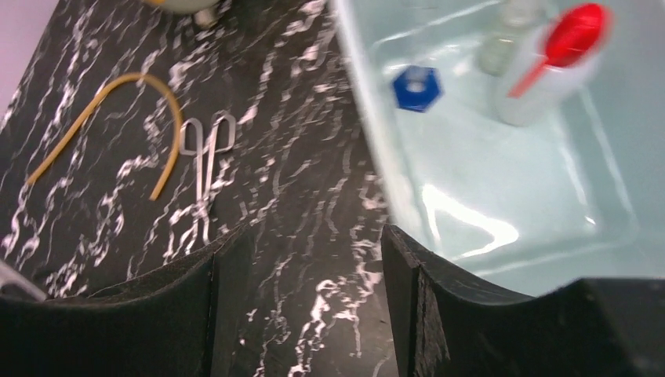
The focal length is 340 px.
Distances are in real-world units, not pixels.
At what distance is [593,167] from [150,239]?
1.681 feet

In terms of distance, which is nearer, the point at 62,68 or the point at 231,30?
the point at 231,30

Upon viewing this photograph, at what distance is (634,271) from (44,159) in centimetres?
70.0

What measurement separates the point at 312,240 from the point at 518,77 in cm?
26.3

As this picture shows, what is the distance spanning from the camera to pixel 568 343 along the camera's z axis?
3.8cm

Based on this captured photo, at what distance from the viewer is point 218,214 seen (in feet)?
1.40

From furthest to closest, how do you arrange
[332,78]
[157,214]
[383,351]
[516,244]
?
[157,214] > [332,78] > [383,351] > [516,244]

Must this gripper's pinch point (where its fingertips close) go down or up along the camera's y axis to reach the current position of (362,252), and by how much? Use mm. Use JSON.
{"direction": "down", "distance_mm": 51}

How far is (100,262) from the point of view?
1.511 ft

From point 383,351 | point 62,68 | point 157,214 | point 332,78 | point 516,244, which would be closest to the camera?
point 516,244

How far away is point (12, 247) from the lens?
1.630ft

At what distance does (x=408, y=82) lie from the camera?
38.2cm

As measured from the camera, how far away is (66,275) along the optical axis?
47.1 cm

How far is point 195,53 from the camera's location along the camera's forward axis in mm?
457

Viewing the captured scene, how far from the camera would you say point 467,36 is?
0.37m

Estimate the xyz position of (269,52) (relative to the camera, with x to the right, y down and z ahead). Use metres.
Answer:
(-0.082, -0.178, 0.433)

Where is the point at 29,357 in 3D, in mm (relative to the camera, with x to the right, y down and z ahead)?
(-39, 21, 43)

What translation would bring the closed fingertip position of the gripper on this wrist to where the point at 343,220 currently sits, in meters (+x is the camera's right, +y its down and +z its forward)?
(0.019, 0.015, 0.244)

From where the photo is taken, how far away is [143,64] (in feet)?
1.55

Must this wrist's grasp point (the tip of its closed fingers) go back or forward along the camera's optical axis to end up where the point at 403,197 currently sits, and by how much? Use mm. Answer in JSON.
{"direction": "forward", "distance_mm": 88}

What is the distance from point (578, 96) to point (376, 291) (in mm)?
279

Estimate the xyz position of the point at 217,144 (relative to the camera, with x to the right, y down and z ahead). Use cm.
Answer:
(-14.9, -6.1, 43.7)

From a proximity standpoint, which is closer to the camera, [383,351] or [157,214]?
[383,351]

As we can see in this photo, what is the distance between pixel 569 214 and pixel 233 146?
0.38m

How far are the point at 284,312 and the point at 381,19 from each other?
331 millimetres

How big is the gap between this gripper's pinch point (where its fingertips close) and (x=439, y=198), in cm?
25.0

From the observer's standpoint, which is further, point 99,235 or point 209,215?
point 99,235
